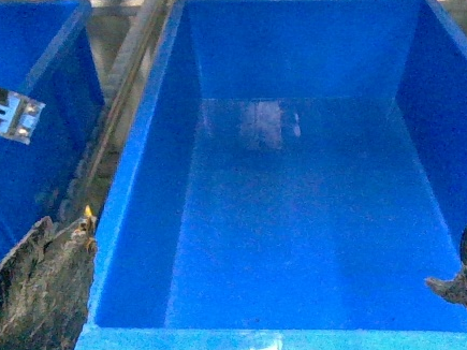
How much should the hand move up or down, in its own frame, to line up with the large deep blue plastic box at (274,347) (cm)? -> down: 13.9
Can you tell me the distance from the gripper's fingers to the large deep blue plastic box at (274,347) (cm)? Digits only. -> 15.4
